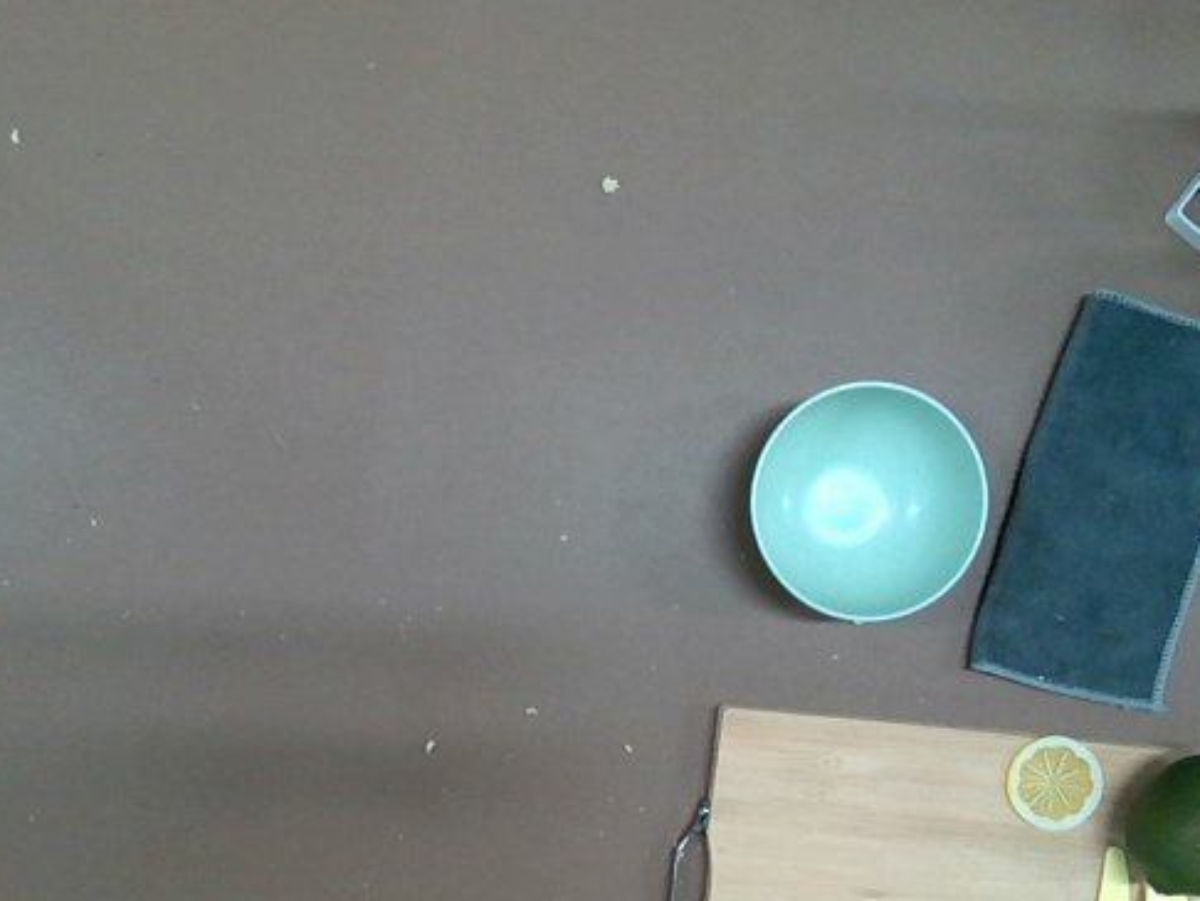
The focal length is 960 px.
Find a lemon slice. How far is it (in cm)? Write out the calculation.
Pixel: (1058, 778)
Opposite edges: (1008, 783), (1102, 783)
Apparent size = 1102 − 1008 = 94 px
Real size ≈ 5.7 cm
Distance = focal length × real size / apparent size = 960 × 5.7 / 94 = 58.2 cm
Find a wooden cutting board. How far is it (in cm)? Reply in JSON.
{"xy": [882, 833], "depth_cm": 57.6}
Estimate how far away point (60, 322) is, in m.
0.57
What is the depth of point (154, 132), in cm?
56.4
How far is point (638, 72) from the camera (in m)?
0.56
